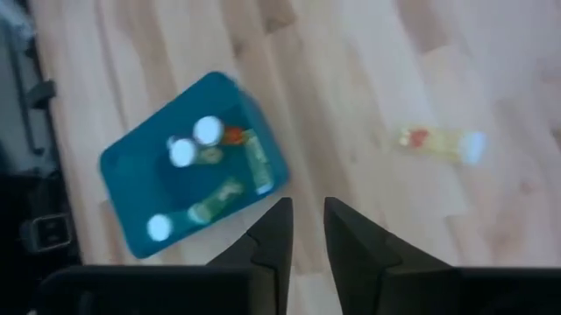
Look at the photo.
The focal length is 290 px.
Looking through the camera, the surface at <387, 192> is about 11 in away.
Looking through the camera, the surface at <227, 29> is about 13 in away.
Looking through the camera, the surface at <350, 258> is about 3 in away.
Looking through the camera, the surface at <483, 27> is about 10 in away.
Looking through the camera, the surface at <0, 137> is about 16 in away.
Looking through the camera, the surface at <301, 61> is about 12 in away.
